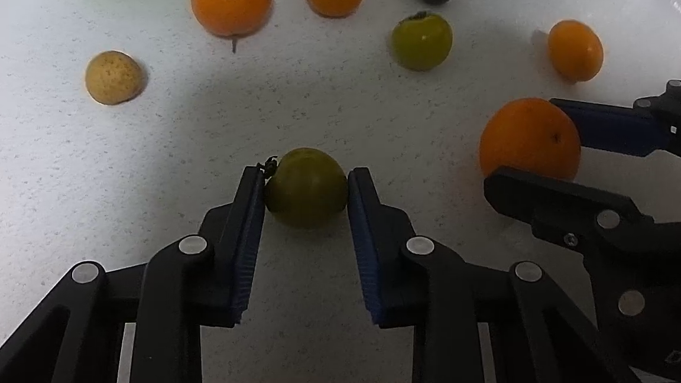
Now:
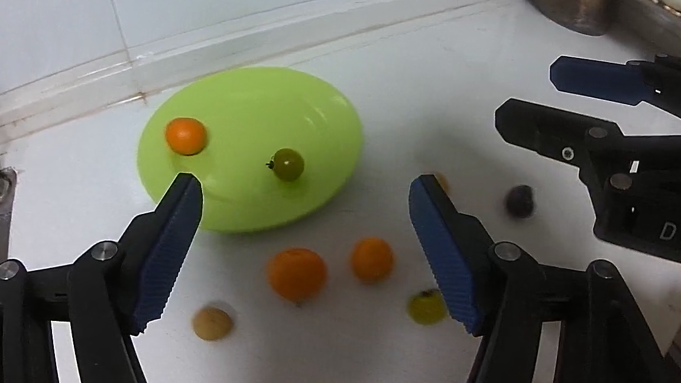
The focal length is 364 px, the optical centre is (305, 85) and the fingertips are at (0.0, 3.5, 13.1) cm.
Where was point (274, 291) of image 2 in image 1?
[200, 26]
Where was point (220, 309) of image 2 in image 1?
[121, 54]
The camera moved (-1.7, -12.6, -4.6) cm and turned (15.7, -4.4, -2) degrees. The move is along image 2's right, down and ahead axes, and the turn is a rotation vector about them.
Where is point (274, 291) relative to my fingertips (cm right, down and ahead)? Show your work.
Same point in image 1: (200, 26)
Lens distortion: too large to triangulate
Depth by eye ~ 21.5 cm
Right of the camera ~ -2.1 cm
Down from the camera ~ 13.8 cm
From the fingertips = (right, down, depth) - fingertips = (-2.1, 13.8, 21.5) - (0.0, 3.5, 13.1) = (-2.1, 10.3, 8.4) cm
Would the fingertips close on that exact spot? no
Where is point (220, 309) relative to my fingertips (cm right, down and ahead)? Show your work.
Same point in image 1: (121, 54)
Lens distortion: too large to triangulate
Depth by eye ~ 21.9 cm
Right of the camera ~ -6.1 cm
Down from the camera ~ 16.0 cm
From the fingertips = (right, down, depth) - fingertips = (-6.1, 16.0, 21.9) - (0.0, 3.5, 13.1) = (-6.1, 12.5, 8.8) cm
Would the fingertips close on that exact spot? no
